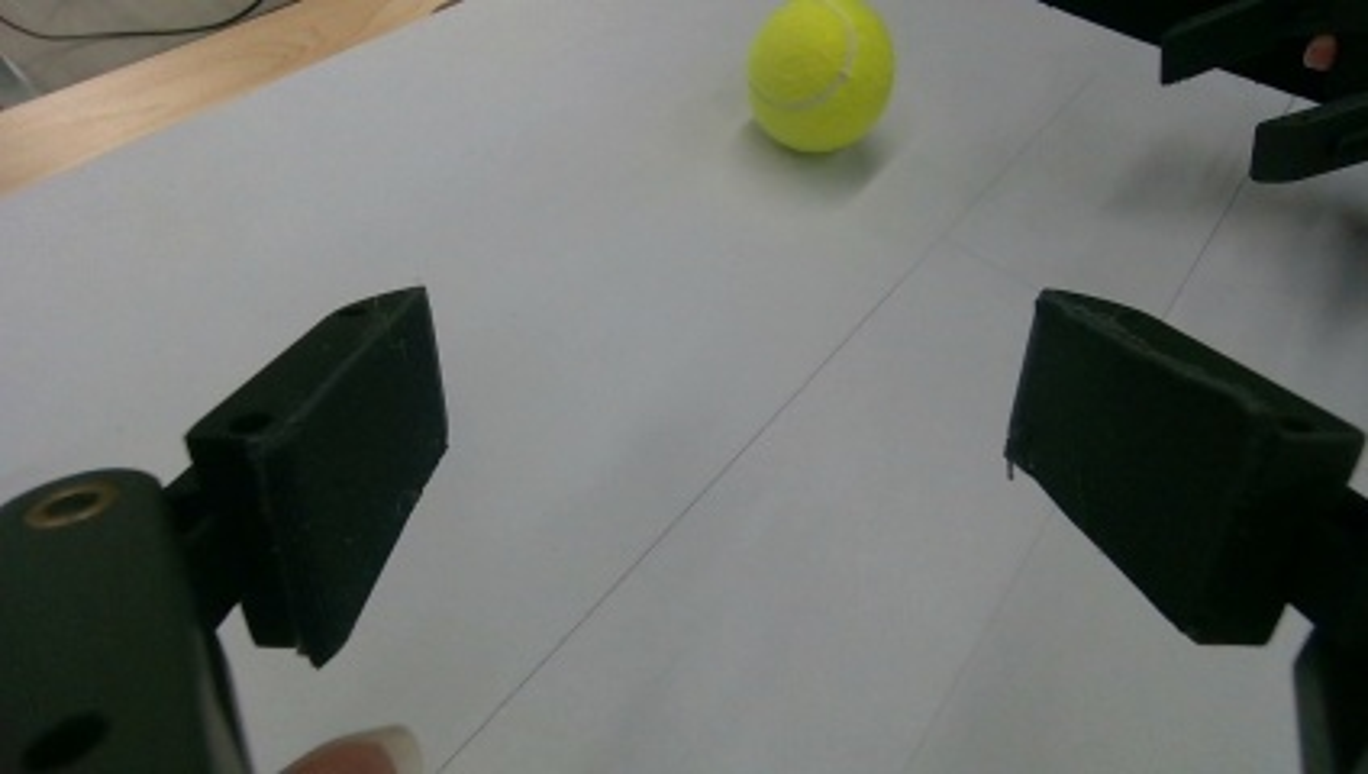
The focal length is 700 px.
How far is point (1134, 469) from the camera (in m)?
0.079
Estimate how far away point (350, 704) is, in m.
0.182
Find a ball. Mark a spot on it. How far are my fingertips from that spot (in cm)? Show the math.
Where the fingertips would meet: at (715, 357), depth ≈ 10.8 cm
Ball: at (821, 75), depth ≈ 28.9 cm
Ahead = object depth - fingertip depth = 28.9 - 10.8 = 18.1 cm
Right of the fingertips ≈ 5.2 cm
Down from the fingertips ≈ -12.5 cm
Distance = √(ahead² + right² + down²) = √(18.1² + 5.2² + (-12.5)²) = 22.6 cm
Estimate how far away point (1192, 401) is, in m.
0.071
